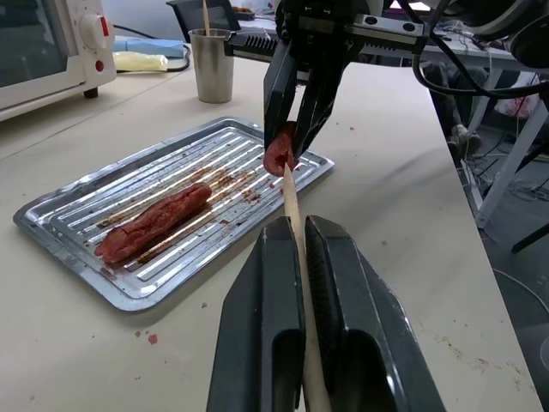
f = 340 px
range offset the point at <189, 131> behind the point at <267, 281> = 0.28 m
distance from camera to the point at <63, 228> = 0.22 m
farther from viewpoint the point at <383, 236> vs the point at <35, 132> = the point at <35, 132>
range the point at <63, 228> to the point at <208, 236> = 0.10 m
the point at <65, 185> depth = 0.26 m
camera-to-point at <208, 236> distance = 0.23 m
